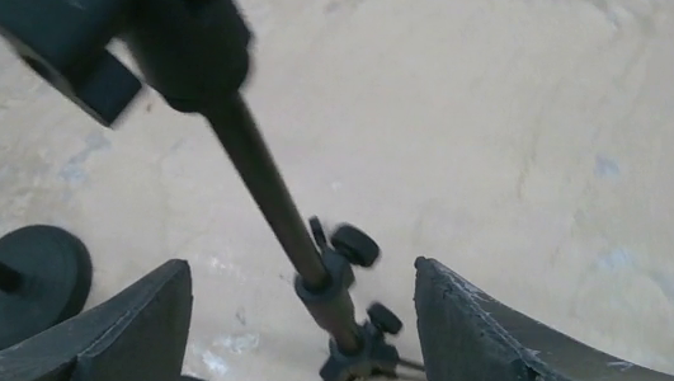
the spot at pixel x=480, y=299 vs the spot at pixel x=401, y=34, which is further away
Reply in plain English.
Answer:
My answer is the spot at pixel x=401, y=34.
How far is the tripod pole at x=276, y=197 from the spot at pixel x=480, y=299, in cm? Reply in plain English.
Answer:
6.4 cm
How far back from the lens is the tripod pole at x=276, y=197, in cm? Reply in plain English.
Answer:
Maybe 15.3 cm.
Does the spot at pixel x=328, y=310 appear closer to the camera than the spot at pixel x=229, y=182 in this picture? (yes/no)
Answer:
yes
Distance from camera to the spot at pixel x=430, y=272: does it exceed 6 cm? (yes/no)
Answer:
yes
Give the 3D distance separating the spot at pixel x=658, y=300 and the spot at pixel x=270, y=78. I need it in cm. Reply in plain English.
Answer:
Just about 33.9 cm.
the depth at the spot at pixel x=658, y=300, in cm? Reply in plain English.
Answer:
That's 33.7 cm.
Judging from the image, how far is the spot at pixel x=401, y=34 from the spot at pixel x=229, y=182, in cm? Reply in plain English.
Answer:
Somewhere around 20.0 cm.
